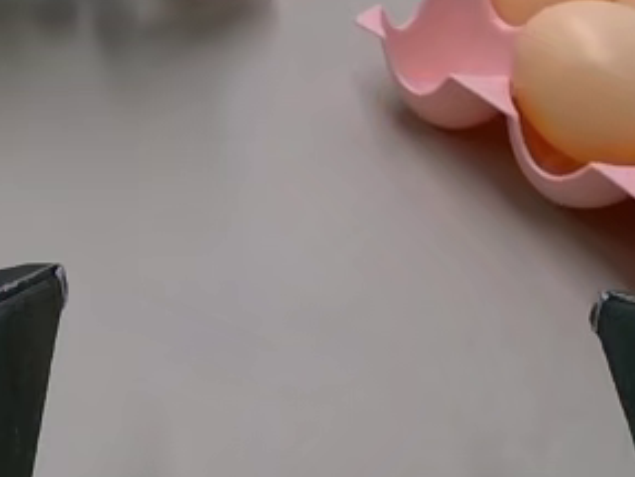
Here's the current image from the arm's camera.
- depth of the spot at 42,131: 262mm
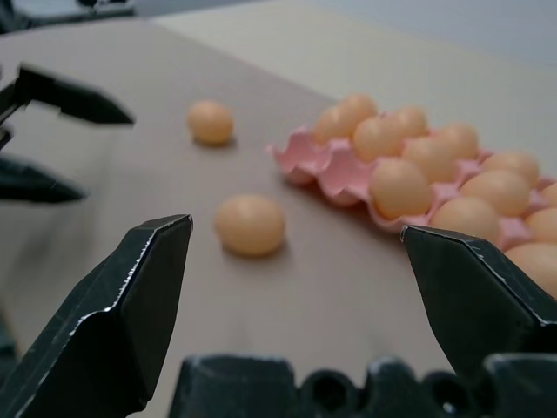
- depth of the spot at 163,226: 80mm
